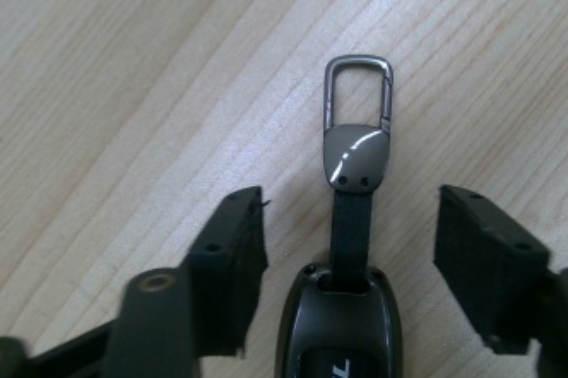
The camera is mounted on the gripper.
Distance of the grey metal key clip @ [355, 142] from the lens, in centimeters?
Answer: about 11.2 centimeters
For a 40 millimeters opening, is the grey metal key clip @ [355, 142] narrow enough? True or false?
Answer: true
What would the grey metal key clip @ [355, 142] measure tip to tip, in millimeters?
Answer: about 43 millimeters
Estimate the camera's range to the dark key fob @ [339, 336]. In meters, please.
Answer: about 0.112 meters
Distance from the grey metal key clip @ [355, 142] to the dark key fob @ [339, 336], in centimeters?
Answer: about 5.9 centimeters
